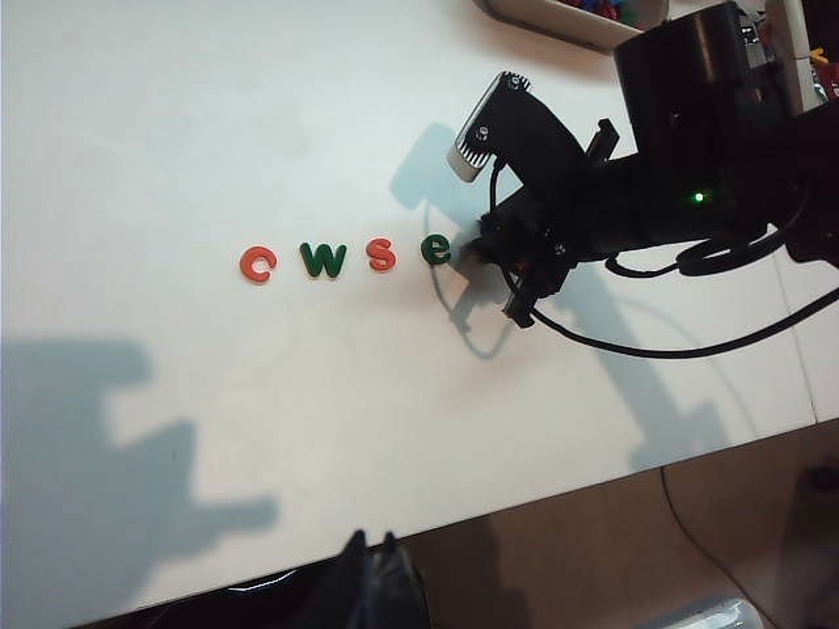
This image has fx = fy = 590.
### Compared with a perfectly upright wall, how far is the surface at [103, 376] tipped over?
90 deg.

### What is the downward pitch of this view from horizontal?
66 deg.

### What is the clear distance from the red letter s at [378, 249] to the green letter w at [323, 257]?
0.6 in.

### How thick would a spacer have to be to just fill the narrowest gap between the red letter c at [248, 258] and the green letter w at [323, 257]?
0.7 in.

